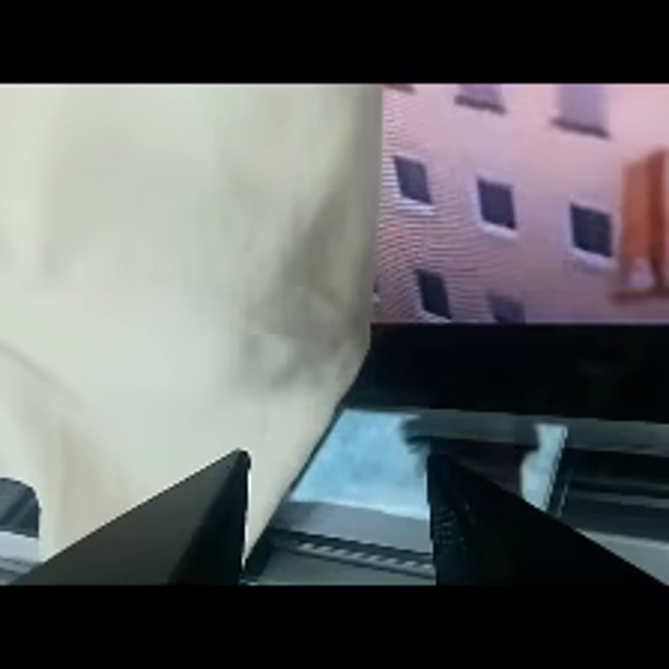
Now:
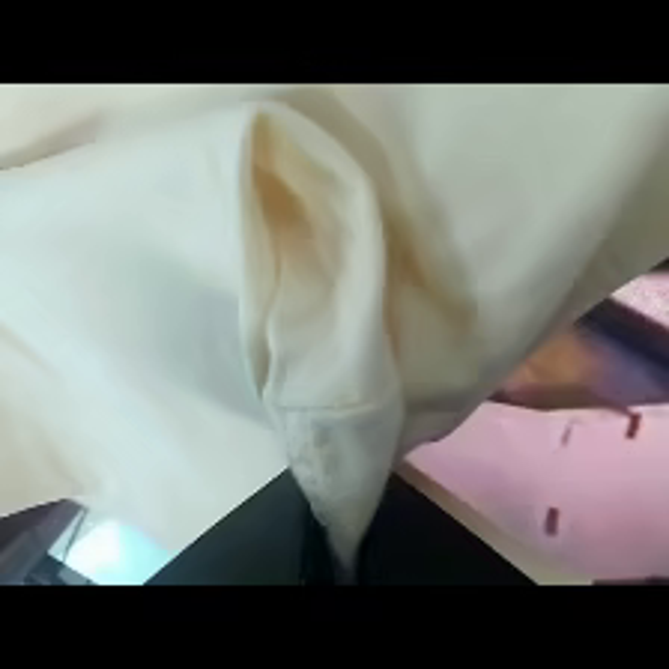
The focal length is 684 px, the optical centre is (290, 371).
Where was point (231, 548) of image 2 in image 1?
on the gripper
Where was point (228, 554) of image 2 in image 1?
on the gripper
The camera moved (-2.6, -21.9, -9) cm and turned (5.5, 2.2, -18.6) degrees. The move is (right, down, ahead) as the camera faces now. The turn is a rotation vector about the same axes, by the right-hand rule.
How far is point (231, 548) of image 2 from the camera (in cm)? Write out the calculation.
Same point in image 1: it moves with the camera, so can't triangulate
Depth ≈ 11.1 cm
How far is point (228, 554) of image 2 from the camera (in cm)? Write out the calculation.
Same point in image 1: it moves with the camera, so can't triangulate
Depth ≈ 10.9 cm
